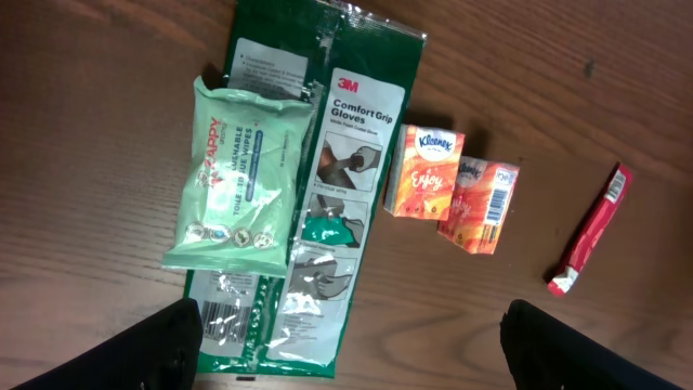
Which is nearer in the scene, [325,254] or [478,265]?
[325,254]

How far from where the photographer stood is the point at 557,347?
0.071 metres

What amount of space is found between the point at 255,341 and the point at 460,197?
20.5 centimetres

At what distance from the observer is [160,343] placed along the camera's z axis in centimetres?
7.9

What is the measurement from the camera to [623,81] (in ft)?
1.164

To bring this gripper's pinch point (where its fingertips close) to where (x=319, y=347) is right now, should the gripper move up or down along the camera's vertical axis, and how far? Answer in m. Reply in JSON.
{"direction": "down", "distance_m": 0.096}

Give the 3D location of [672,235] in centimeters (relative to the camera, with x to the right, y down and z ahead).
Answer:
(39.8, 4.9, 42.9)

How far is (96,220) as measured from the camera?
0.246 metres

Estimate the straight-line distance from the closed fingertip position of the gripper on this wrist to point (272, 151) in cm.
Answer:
16.3

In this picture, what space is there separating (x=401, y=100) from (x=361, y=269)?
0.149 metres

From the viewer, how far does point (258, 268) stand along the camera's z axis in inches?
10.19

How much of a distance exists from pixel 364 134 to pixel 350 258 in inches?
3.94

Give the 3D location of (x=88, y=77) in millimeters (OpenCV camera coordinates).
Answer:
(-171, -77, 227)

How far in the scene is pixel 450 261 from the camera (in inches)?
13.43

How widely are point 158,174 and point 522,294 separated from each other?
0.368m

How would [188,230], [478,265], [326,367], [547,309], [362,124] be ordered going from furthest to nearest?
1. [547,309]
2. [478,265]
3. [326,367]
4. [362,124]
5. [188,230]

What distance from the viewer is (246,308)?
276 millimetres

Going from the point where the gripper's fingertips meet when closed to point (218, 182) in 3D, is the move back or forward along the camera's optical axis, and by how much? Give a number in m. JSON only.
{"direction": "forward", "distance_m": 0.136}

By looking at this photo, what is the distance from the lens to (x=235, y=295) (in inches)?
10.74

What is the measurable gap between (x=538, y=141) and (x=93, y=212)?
1.252 ft

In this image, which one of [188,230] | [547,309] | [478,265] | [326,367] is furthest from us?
[547,309]

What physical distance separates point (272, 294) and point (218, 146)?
0.123 m

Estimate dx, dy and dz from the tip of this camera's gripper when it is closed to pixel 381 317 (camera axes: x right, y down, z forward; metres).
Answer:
(0.031, 0.082, 0.238)

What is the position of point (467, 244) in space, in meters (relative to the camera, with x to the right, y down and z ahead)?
(0.095, 0.039, 0.285)

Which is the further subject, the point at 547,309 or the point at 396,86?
the point at 547,309

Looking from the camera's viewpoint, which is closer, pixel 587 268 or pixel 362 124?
pixel 362 124

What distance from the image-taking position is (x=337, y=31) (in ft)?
0.839
